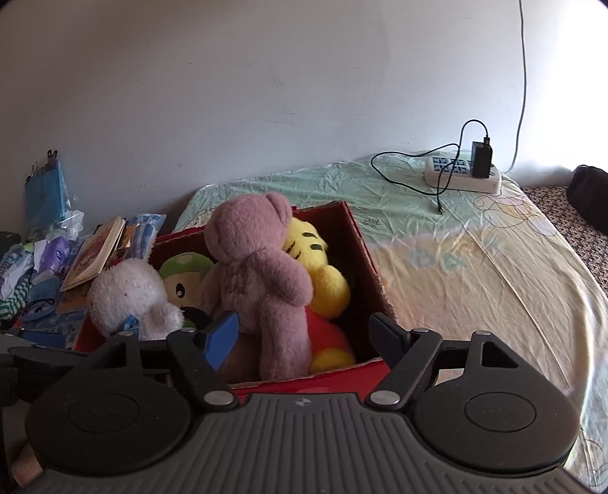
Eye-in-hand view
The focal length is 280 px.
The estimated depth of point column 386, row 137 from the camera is 63.3 cm.
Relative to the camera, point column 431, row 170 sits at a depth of 51.8 cm.
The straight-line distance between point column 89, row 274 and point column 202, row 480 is 58.4 cm.
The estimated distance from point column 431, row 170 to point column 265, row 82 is 40.0 cm.
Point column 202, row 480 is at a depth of 3.2 cm.
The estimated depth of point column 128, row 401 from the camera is 4.8 cm.
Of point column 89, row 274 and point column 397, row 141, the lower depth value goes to point column 89, row 274.
